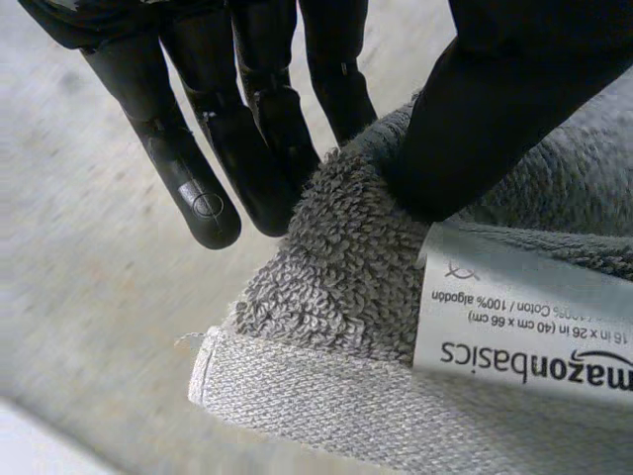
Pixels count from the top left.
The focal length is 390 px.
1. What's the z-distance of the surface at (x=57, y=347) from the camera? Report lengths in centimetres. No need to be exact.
67
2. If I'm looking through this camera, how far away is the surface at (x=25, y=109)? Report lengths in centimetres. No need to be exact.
74
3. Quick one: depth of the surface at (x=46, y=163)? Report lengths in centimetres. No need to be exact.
72
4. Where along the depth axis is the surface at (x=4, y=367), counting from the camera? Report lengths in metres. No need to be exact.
0.66
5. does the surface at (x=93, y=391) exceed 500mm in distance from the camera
yes
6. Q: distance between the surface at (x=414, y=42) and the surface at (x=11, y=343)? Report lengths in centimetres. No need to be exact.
95
